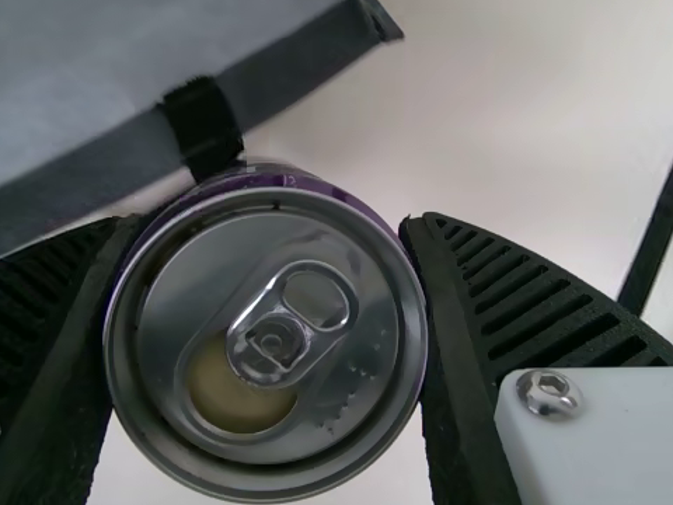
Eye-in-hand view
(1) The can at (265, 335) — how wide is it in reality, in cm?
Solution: 5.5 cm.
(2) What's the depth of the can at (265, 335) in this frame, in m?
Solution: 0.093 m.
